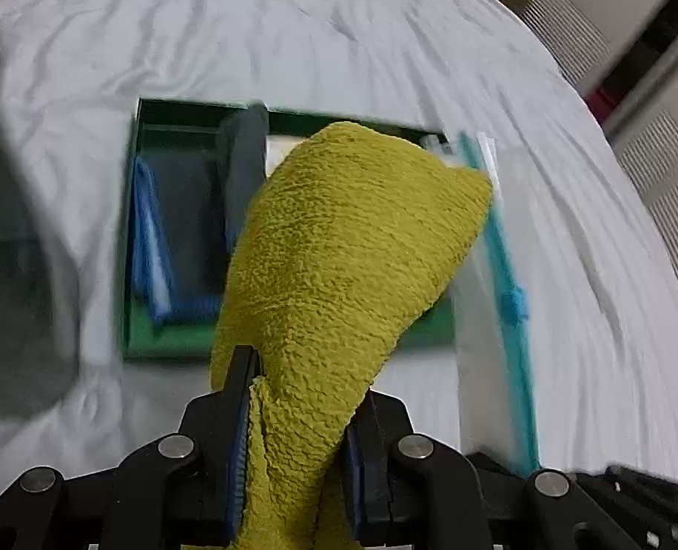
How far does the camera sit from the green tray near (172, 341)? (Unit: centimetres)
27.4
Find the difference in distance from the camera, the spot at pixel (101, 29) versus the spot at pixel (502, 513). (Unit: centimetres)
30.4
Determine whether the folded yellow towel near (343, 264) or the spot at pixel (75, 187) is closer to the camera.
folded yellow towel near (343, 264)
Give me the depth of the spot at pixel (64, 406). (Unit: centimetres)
23.2
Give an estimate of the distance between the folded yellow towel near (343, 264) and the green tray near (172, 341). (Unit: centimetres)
19.8
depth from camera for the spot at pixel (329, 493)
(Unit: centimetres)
9.6
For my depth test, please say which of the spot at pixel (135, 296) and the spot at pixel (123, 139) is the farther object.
spot at pixel (123, 139)
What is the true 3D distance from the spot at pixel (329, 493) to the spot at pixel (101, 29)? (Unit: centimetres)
47.8
